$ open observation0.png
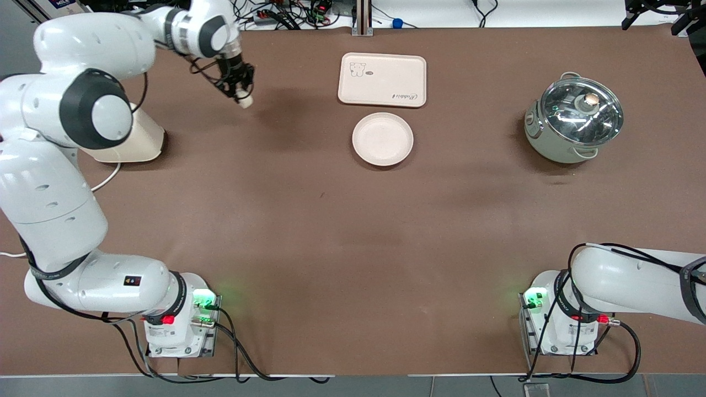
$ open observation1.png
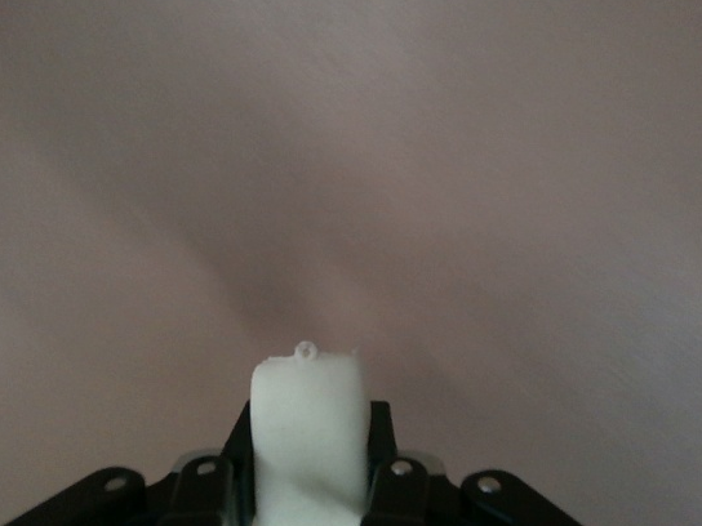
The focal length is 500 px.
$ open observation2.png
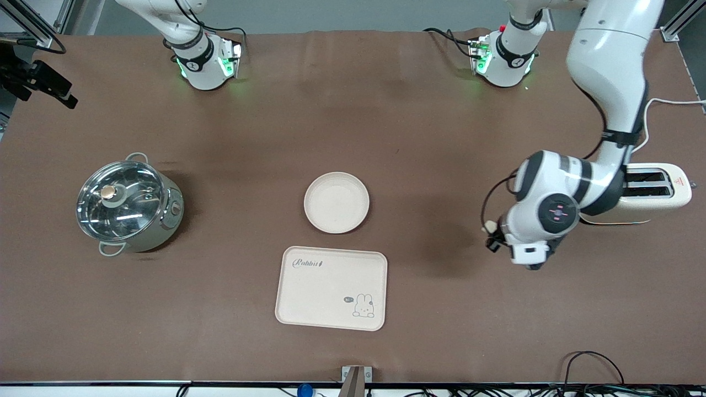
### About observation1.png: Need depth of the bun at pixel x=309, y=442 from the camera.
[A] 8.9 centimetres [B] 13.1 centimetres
[B]

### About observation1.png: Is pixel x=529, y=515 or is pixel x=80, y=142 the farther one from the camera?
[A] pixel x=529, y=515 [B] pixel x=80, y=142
[B]

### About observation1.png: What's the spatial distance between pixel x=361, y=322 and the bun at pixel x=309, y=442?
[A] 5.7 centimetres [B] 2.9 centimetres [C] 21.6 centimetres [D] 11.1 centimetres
[D]

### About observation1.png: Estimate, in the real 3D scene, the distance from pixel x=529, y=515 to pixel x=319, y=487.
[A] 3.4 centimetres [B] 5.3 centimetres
[B]

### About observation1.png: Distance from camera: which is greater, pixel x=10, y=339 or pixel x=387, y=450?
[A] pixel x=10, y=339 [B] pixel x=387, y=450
[A]

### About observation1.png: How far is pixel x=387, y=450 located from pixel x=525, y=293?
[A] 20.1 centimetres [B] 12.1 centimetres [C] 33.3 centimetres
[B]

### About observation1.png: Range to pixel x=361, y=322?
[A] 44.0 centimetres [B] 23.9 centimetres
[B]

